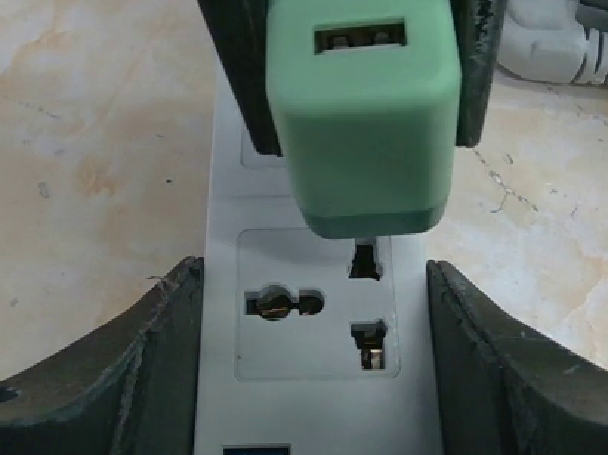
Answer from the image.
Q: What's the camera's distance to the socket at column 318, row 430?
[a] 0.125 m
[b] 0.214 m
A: [a]
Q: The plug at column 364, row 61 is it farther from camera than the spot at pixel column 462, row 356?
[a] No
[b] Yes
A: [a]
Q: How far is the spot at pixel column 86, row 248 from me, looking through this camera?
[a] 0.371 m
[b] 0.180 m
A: [b]
